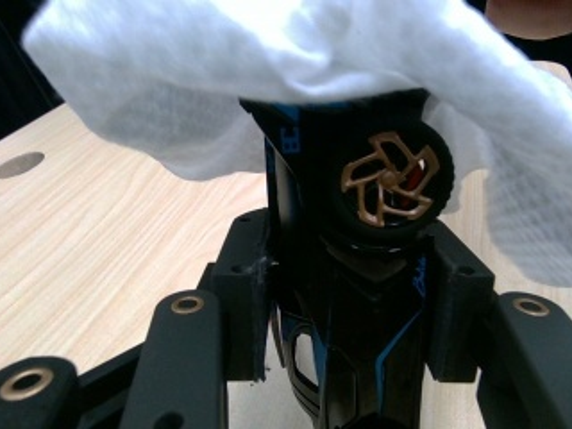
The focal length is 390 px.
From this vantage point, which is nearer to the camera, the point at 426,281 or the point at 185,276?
the point at 426,281

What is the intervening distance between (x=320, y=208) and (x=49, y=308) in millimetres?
229

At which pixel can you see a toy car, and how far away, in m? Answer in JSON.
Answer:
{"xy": [360, 224], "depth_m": 0.071}

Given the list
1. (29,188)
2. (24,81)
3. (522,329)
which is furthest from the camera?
(24,81)

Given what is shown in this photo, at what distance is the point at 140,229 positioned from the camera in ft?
0.93

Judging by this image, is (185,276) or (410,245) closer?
(410,245)

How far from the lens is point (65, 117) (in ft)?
1.61

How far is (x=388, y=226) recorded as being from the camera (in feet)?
0.24

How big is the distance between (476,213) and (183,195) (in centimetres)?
21.3

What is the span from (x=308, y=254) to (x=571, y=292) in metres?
0.18

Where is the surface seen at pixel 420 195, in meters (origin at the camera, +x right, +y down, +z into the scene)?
(0.025, -0.004, 0.072)

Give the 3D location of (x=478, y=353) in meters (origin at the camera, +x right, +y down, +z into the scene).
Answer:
(0.037, 0.027, 0.073)

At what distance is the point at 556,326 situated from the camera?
0.06m

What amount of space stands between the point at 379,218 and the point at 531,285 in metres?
0.17

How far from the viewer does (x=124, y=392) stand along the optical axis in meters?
0.07

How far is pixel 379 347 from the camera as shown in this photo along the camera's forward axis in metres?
0.08

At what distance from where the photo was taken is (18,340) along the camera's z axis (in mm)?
222

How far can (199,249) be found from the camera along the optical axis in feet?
0.84
